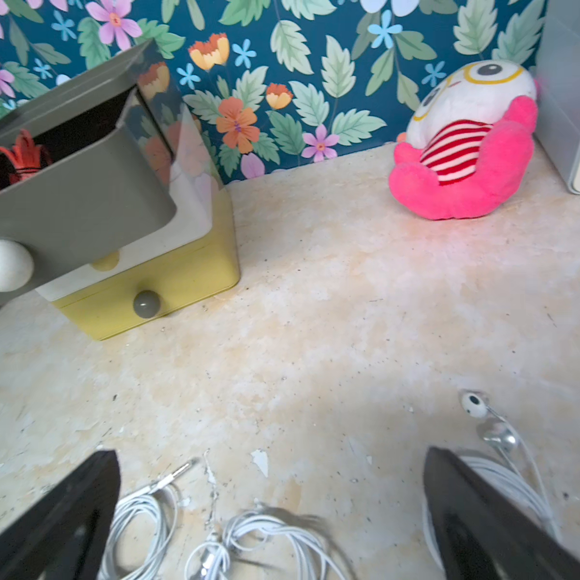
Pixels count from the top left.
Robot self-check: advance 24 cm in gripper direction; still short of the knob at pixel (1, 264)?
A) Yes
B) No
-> B
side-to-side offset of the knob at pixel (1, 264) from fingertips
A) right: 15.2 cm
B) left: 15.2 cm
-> B
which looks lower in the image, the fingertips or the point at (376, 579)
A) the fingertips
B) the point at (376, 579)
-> B
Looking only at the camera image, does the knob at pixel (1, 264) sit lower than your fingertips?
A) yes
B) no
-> B
